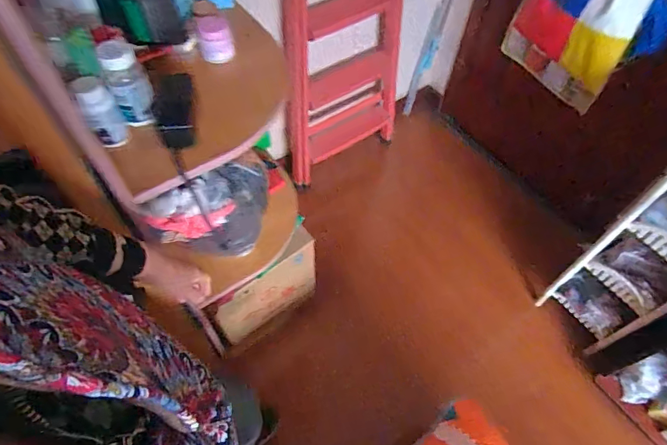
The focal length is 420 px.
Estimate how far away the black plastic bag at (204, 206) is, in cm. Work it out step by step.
Endpoints: (140, 207), (266, 207)
True span ≈ 29.2 cm
Span in pixels = 266 - 140 = 126 px
Depth = focal length * true span / span in pixels = 420 * 29.2 / 126 = 97.3 cm
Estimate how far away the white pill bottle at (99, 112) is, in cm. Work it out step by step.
Endpoints: (80, 76), (119, 147)
True span ≈ 12.5 cm
Span in pixels = sqrt((119 - 80)^2 + (147 - 76)^2) = 81 px
Depth = focal length * true span / span in pixels = 420 * 12.5 / 81 = 64.8 cm
